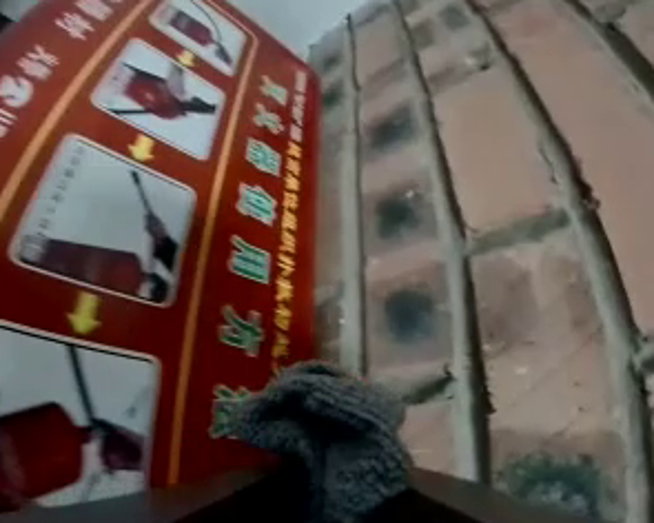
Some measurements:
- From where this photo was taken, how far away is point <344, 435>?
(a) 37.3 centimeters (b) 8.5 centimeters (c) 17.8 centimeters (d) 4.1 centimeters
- (b)
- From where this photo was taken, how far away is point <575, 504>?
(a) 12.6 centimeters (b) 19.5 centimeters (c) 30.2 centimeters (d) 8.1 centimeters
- (d)
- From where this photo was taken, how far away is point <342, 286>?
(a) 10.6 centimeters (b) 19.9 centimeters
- (b)
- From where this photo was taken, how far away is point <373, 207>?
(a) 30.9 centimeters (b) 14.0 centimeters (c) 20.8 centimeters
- (c)
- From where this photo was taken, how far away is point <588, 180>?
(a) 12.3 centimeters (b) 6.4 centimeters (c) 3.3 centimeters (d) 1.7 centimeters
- (a)
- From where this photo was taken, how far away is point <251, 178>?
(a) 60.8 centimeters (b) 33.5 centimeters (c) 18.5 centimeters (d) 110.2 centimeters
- (c)
